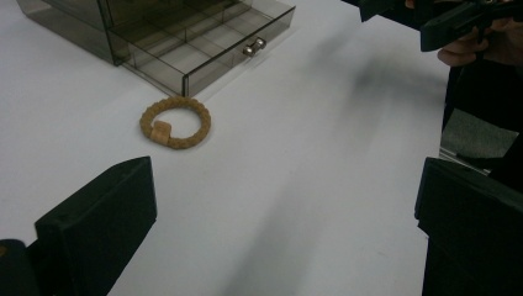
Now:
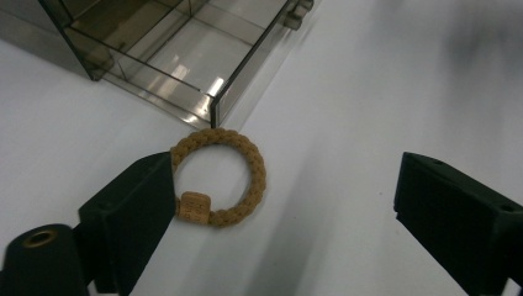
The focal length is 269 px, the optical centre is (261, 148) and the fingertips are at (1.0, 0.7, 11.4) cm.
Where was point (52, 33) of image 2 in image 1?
[99, 31]
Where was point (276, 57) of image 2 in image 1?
[236, 71]
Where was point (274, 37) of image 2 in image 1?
[235, 59]
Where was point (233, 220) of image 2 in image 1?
[185, 146]
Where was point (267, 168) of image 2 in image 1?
[214, 125]
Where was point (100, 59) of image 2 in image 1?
[122, 55]
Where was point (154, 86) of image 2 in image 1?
[154, 73]
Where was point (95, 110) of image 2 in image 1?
[112, 81]
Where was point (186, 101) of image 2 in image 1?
[172, 85]
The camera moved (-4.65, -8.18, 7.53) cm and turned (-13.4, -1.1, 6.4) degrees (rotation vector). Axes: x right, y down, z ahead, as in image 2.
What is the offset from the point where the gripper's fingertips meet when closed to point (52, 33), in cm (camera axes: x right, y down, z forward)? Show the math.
Same point in image 1: (99, 31)
Lens distortion: small
With the camera's turn undone = (99, 31) rotated by (13.4, 1.1, -6.4) degrees = (68, -29)
Disparity in y = -29 - 33 = -62 px
Pixels from centre = -29 - 148 = -177 px
Depth = (focal length * move down - pixels from centre * move ahead) / disparity = (269 * (-8.18) - (-177) * 7.53) / (-62) = (-2200.42 - (-1332.81)) / (-62) = -867.61 / (-62) = 14.0 cm
Right of the camera = (x - centre x) * depth / focal length = (52 - 261) * 14.0 / 269 = -10.9 cm
Down from the camera = (y - centre y) * depth / focal length = (33 - 148) * 14.0 / 269 = -6.0 cm
From the fingertips = (right, down, depth) - fingertips = (-10.9, -6.0, 14.0) - (1.0, 0.7, 11.4) = (-11.9, -6.7, 2.6) cm
Between the fingers? no
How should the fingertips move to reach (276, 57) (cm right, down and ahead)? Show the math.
Same point in image 1: (236, 71)
Lens distortion: small
With the camera's turn undone = (236, 71) rotated by (13.4, 1.1, -6.4) degrees = (226, 0)
Disparity in y = 0 - 57 = -57 px
Pixels from centre = 0 - 148 = -148 px
Depth = (focal length * move down - pixels from centre * move ahead) / disparity = (269 * (-8.18) - (-148) * 7.53) / (-57) = (-2200.42 - (-1114.44)) / (-57) = -1085.98 / (-57) = 19.1 cm
Right of the camera = (x - centre x) * depth / focal length = (276 - 261) * 19.1 / 269 = 1.1 cm
Down from the camera = (y - centre y) * depth / focal length = (57 - 148) * 19.1 / 269 = -6.5 cm
From the fingertips = (right, down, depth) - fingertips = (1.1, -6.5, 19.1) - (1.0, 0.7, 11.4) = (0.1, -7.2, 7.7) cm
Between the fingers? no
